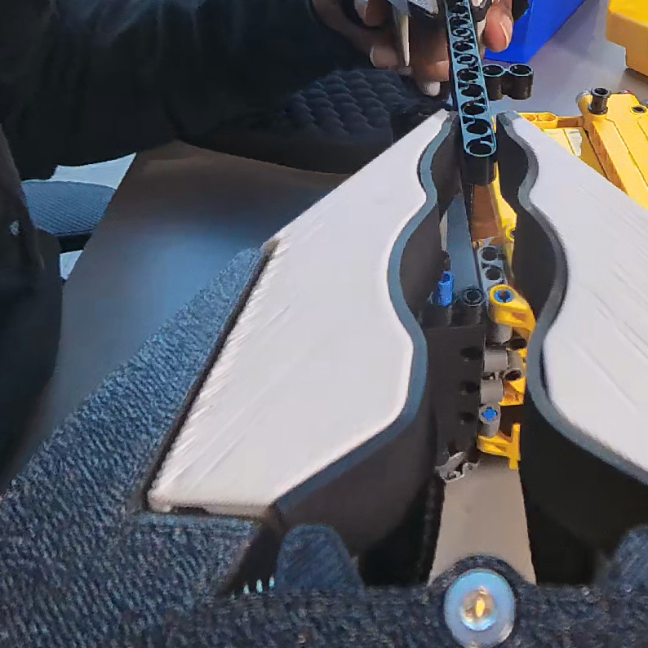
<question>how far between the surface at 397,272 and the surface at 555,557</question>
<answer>Close to 0.169m.</answer>
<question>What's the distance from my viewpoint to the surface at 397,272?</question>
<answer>Maybe 0.092m.</answer>
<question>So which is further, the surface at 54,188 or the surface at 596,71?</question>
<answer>The surface at 54,188 is further.</answer>
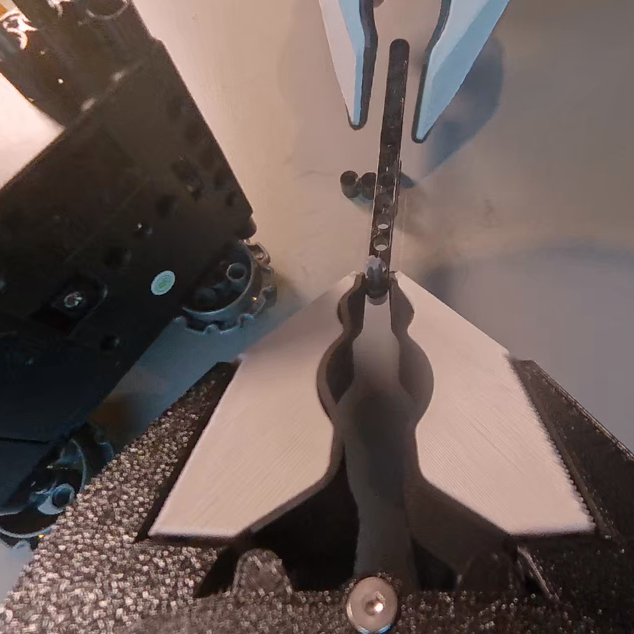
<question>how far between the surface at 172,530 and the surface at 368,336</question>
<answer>Close to 0.108m.</answer>
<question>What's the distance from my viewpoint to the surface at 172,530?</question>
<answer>Maybe 0.067m.</answer>
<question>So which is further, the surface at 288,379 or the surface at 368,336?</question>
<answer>The surface at 368,336 is further.</answer>
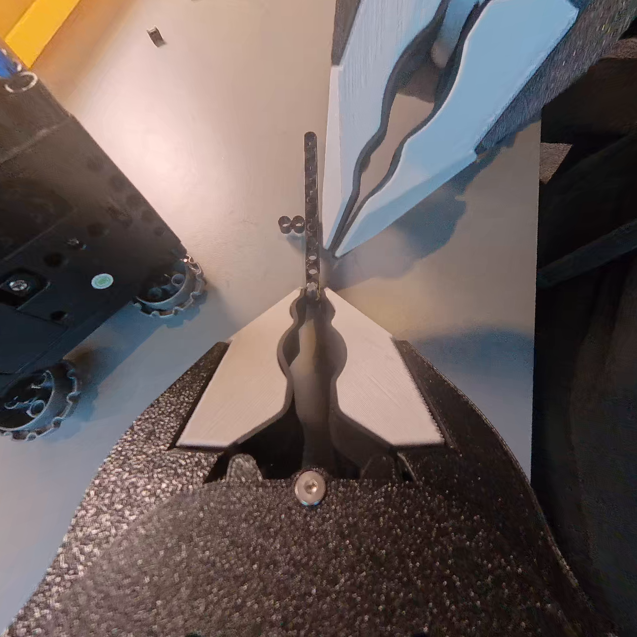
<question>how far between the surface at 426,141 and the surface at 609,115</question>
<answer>Close to 0.313m.</answer>
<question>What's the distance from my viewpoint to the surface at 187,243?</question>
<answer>Maybe 0.169m.</answer>
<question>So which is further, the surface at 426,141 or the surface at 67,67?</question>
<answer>The surface at 67,67 is further.</answer>
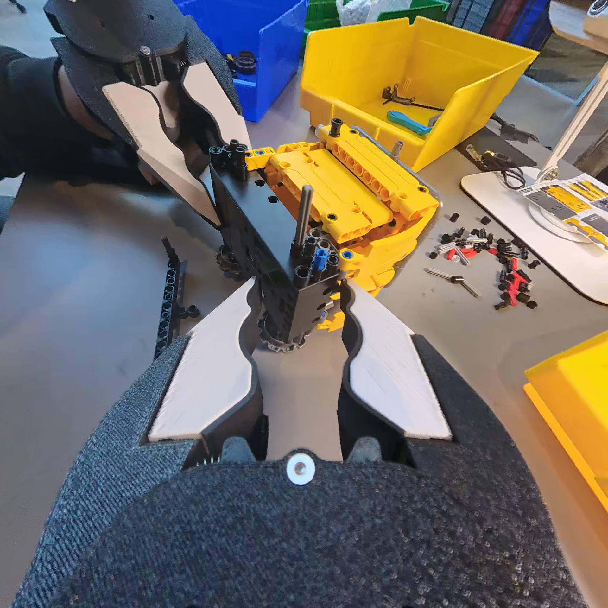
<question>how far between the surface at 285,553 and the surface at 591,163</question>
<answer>Close to 2.777m.</answer>
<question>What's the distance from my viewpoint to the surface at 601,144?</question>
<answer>Maybe 1.694m.</answer>
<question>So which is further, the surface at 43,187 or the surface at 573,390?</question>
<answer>The surface at 43,187 is further.</answer>
